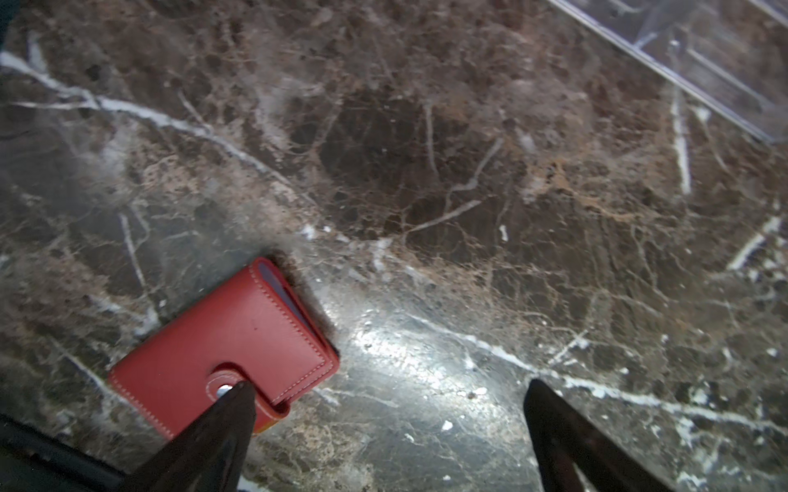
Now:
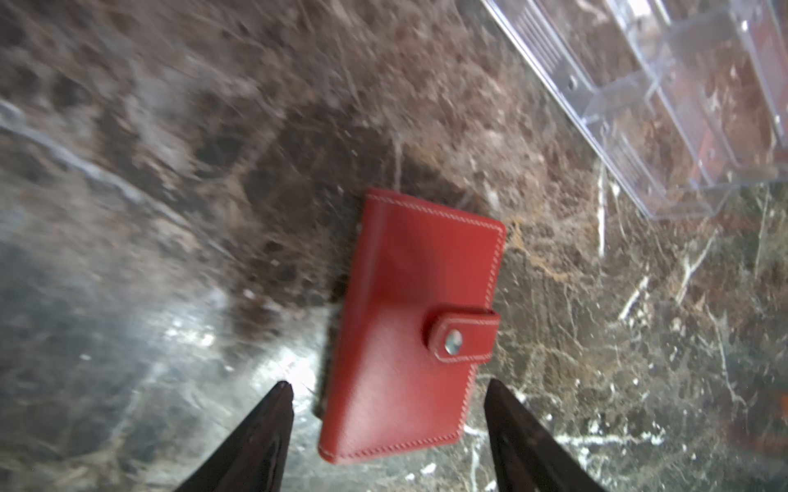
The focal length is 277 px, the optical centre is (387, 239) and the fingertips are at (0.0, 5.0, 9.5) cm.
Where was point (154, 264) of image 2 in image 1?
[273, 209]
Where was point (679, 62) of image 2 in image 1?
out of view
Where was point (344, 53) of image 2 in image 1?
[379, 47]
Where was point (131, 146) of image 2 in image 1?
[259, 138]
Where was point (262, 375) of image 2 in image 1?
[339, 287]
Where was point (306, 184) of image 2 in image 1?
[359, 149]
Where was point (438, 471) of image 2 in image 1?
[491, 397]
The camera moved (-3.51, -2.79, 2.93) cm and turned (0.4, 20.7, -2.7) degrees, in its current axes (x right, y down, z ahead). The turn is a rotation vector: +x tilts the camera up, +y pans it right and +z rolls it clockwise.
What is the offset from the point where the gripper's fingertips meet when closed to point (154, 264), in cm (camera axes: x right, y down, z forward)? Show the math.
Same point in image 1: (273, 209)
Lens distortion: small
Corrected for the turn = (273, 209) rotated by (-0.4, -20.7, 2.7) degrees = (130, 194)
Parallax in y = 194 - 264 = -70 px
Pixels from centre = 194 - 239 = -45 px
Depth = (focal length * move down - pixels from centre * move ahead) / parallax = (277 * (-2.79) - (-45) * 2.93) / (-70) = (-772.83 - (-131.85)) / (-70) = -640.98 / (-70) = 9.2 cm
Right of the camera = (x - centre x) * depth / focal length = (154 - 387) * 9.2 / 277 = -7.7 cm
Down from the camera = (y - centre y) * depth / focal length = (264 - 239) * 9.2 / 277 = 0.8 cm
Offset = (right, down, depth) - fingertips = (-7.7, 0.8, 9.2) - (0.0, 5.0, 9.5) = (-7.7, -4.2, -0.3) cm
Would the fingertips close on that exact spot? no
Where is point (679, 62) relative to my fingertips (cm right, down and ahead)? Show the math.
Same point in image 1: out of view, so can't triangulate
Estimated depth ~ 13.7 cm
Right of the camera ~ 14.6 cm
Down from the camera ~ -8.2 cm
Offset = (right, down, depth) - fingertips = (14.6, -8.2, 13.7) - (0.0, 5.0, 9.5) = (14.6, -13.2, 4.2) cm
Would the fingertips close on that exact spot? no
